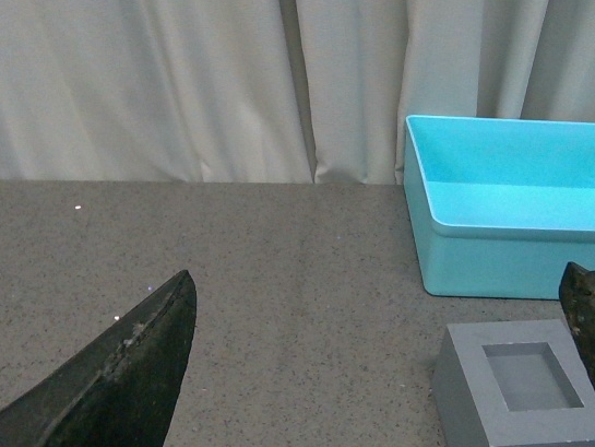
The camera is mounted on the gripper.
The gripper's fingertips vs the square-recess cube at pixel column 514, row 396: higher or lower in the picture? Higher.
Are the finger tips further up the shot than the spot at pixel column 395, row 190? Nope.
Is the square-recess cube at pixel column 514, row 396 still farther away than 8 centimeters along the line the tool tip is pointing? Yep.
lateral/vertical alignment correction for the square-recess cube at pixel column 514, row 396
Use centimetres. 11.4 centimeters right, 19.3 centimeters down.
